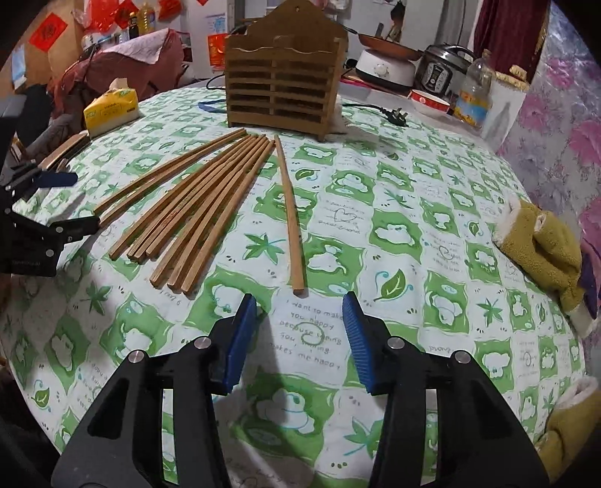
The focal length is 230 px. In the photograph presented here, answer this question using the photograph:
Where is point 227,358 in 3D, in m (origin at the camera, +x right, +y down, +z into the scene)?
(-0.025, 0.040, 0.068)

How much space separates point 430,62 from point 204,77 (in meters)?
2.486

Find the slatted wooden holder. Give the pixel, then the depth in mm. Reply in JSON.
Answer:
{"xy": [281, 97], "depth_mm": 252}

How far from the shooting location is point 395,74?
606 millimetres

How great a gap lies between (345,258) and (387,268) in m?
0.030

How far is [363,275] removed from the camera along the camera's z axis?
14.6cm

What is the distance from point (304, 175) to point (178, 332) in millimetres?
172

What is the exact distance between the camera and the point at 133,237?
147mm

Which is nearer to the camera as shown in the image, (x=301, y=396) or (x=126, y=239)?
(x=301, y=396)

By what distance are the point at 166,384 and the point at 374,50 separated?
0.940 metres

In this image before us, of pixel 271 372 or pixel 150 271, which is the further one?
pixel 150 271

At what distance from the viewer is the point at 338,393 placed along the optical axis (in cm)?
9.6

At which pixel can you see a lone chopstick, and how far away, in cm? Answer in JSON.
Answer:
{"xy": [291, 214], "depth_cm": 17.6}

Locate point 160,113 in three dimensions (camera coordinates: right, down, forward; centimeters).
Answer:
(-27.4, -24.9, 34.0)

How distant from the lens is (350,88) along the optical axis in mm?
610

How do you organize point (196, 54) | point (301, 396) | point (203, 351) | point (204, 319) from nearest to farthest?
point (203, 351) → point (301, 396) → point (204, 319) → point (196, 54)

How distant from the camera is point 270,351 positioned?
0.110m

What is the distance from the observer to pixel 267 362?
10.5 centimetres

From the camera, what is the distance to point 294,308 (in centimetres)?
12.8
